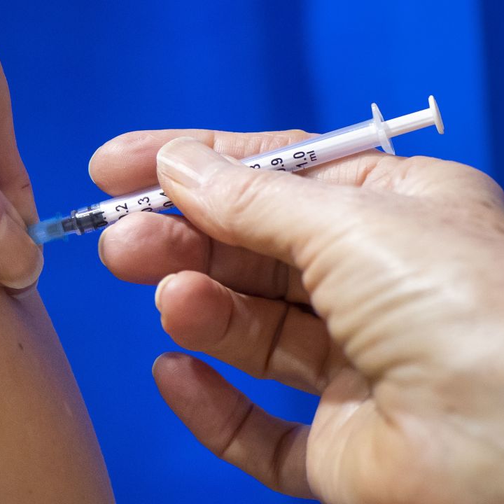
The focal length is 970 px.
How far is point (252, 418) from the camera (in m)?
0.25
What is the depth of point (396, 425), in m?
0.19
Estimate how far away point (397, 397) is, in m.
0.19
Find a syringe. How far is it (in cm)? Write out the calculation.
Pixel: (261, 160)
Endpoints: (32, 236), (437, 114)
Apparent span = sqrt((437 - 32)^2 + (236 - 114)^2) = 423 px
Physical span: about 10.2 cm
Depth = focal length * physical span / apparent span = 970 * 10.2 / 423 = 23.4 cm
